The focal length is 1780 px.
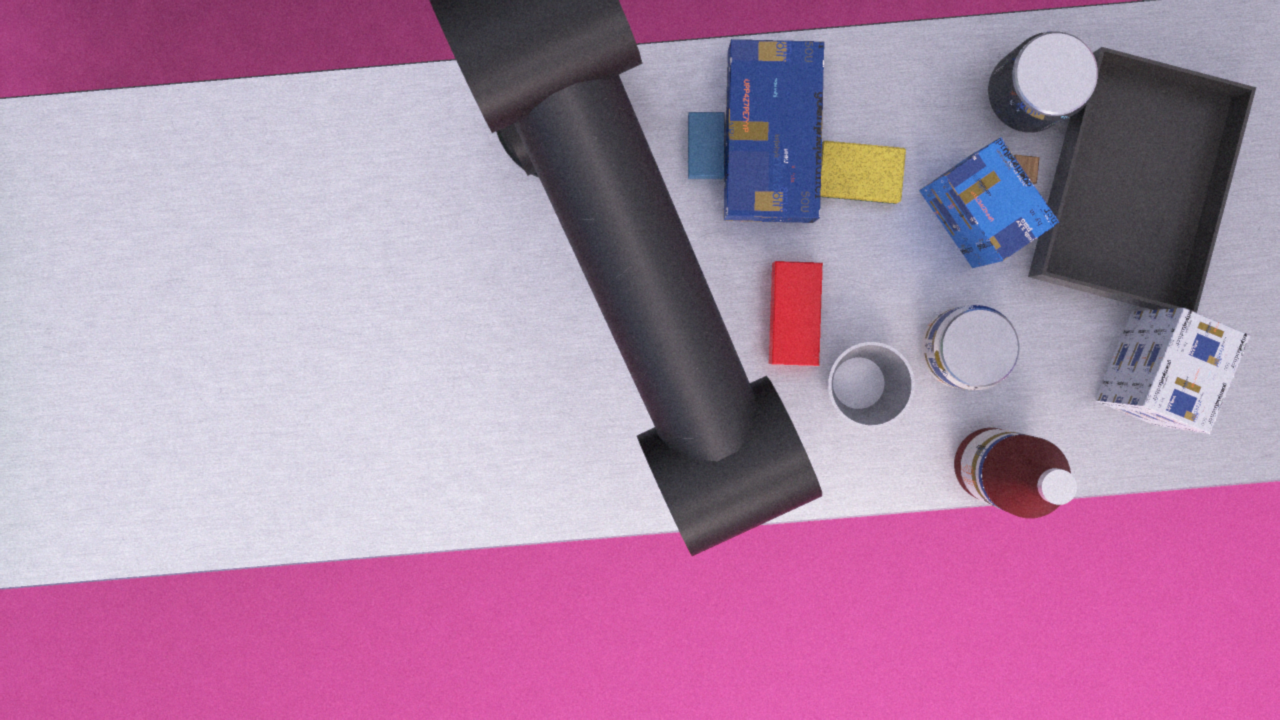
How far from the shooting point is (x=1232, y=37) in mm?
1830

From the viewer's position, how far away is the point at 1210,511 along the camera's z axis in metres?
2.445

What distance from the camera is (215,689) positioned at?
2448mm

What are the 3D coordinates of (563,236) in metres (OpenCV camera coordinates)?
(-0.079, -0.127, 1.832)

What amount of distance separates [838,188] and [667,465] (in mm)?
561

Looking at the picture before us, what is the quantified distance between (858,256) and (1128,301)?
0.907 ft

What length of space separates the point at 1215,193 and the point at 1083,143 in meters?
0.140

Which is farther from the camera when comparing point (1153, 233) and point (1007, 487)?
point (1153, 233)

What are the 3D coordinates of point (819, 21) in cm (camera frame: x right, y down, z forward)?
(24.6, -46.4, 244.1)

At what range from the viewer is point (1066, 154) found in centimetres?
180.0

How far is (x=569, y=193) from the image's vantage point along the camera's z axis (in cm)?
122.3

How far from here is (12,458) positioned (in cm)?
183.4

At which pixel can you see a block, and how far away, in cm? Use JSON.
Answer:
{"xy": [795, 313], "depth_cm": 178.5}

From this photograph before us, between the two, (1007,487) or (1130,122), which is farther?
(1130,122)

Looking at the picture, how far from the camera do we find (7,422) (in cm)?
183.4

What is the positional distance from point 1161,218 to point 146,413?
1061mm

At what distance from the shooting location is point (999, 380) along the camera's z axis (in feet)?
5.668

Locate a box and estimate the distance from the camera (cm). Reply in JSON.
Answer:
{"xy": [989, 205], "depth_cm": 167.4}

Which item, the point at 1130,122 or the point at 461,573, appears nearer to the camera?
the point at 1130,122
